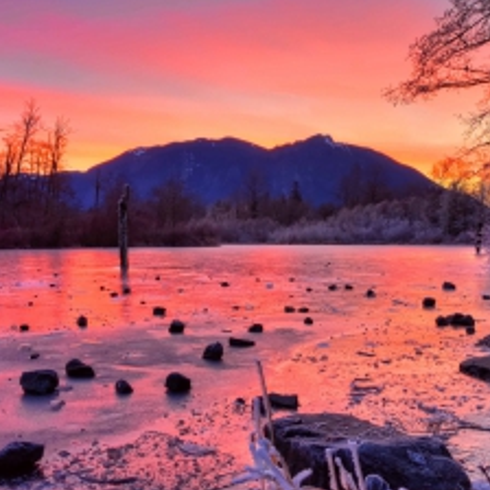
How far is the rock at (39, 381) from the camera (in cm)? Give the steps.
Edge pixels: (19, 382), (59, 382)
Physical size ~ 26.1 cm
Apparent size = 59 - 19 = 40 px
Focal length ~ 660 px
Distance = focal length * physical size / apparent size = 660 * 26.1 / 40 = 430.6 cm
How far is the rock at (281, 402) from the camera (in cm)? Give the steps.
Edge pixels: (268, 400), (298, 401)
Physical size ~ 17.5 cm
Apparent size = sqrt((298 - 268)**2 + (401 - 400)**2) = 30 px
Distance = focal length * physical size / apparent size = 660 * 17.5 / 30 = 385.0 cm
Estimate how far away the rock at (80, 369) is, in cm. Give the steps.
Edge pixels: (64, 369), (94, 370)
Physical size ~ 21.3 cm
Apparent size = sqrt((94 - 64)**2 + (370 - 369)**2) = 30 px
Distance = focal length * physical size / apparent size = 660 * 21.3 / 30 = 468.6 cm
